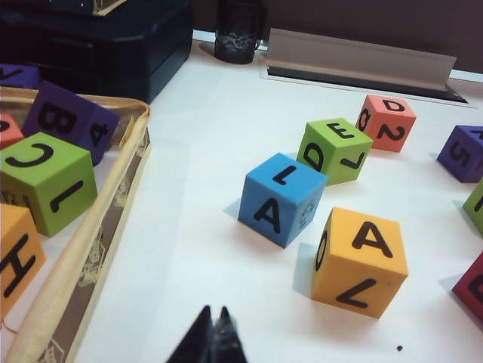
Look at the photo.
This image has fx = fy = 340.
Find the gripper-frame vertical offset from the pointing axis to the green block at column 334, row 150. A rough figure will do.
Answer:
5 centimetres down.
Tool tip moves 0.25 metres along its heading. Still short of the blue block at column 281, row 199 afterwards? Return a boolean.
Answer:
False
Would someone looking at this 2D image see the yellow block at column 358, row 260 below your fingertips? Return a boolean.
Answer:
False.
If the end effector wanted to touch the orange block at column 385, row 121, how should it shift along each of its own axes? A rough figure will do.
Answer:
17 centimetres to the right; 6 centimetres down; 34 centimetres forward.
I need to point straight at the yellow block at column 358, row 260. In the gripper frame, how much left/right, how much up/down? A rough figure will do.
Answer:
8 centimetres to the right; 7 centimetres down.
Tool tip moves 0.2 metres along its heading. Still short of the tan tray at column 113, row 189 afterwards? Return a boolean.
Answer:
False
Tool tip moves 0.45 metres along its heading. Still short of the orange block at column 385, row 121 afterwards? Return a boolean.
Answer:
False
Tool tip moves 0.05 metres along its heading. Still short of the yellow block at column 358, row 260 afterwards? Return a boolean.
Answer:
True
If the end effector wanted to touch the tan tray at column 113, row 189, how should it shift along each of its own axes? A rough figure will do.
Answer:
9 centimetres to the left; 4 centimetres down; 14 centimetres forward.
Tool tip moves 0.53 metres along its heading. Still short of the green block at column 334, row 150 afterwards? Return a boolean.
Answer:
False
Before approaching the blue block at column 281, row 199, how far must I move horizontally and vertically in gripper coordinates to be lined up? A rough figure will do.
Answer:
3 centimetres to the right; 6 centimetres down.
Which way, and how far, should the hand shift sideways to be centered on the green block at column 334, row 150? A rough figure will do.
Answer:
9 centimetres to the right.
